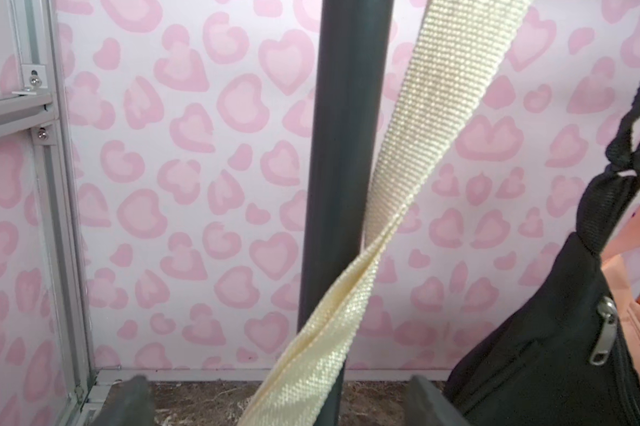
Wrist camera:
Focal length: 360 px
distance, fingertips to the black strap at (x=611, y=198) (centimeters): 18.7
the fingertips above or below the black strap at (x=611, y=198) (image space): below
